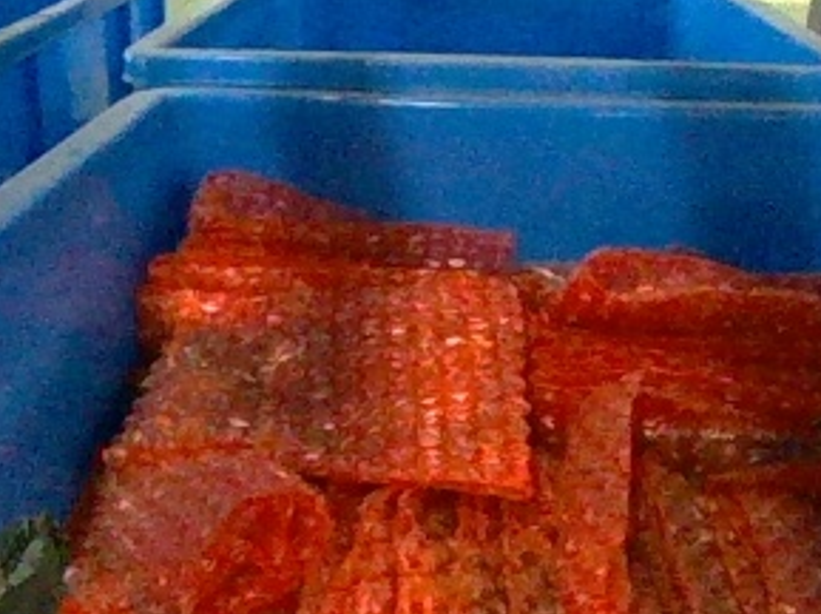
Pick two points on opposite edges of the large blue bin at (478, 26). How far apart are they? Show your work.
Real size ≈ 34.9 cm
Edge pixels: (189, 20), (817, 35)
Size in pixels = √((817 − 189)² + (35 − 20)²) = 628 px
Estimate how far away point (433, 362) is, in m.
0.402
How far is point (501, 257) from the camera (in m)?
0.480
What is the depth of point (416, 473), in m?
0.352
